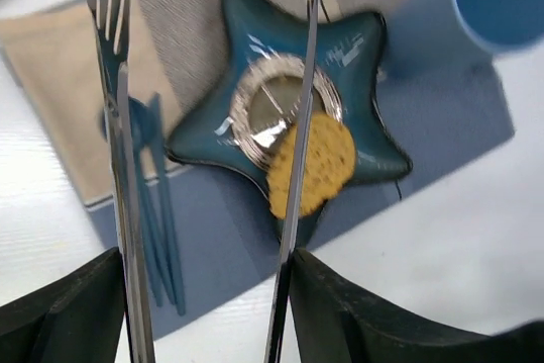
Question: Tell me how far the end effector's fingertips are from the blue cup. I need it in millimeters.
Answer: 241 mm

